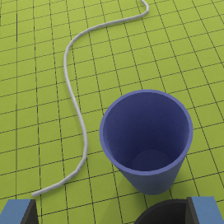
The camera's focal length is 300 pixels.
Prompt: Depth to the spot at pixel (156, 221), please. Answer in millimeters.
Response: 252 millimeters

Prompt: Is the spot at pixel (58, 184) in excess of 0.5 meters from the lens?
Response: no

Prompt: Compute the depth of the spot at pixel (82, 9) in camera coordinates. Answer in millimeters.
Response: 479 millimeters

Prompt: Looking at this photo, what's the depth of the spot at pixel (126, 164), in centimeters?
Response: 32 centimeters

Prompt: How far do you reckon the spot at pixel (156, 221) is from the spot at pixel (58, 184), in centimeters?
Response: 13 centimeters

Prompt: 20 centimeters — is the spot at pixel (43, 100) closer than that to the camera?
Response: no

